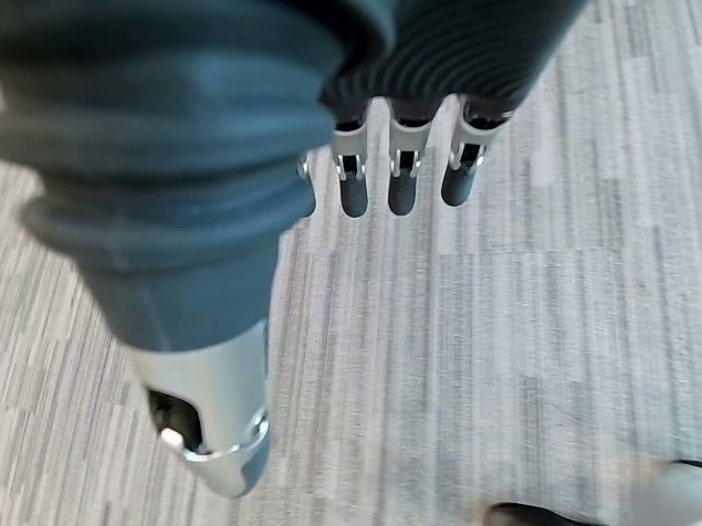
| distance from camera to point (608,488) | 458 millimeters |
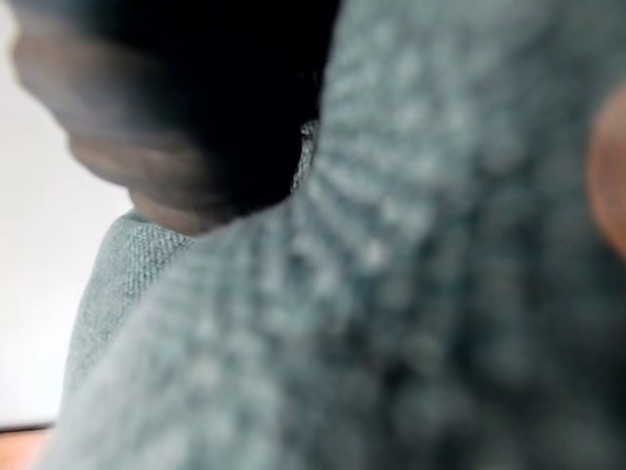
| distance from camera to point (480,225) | 42 millimeters |
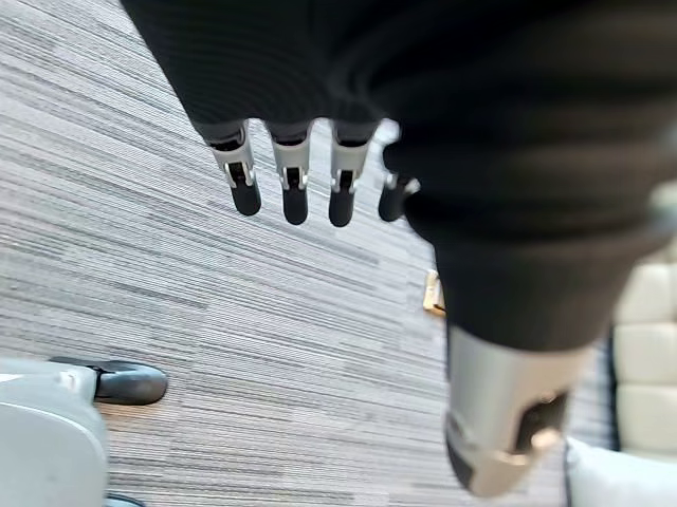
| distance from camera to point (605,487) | 924 millimeters |
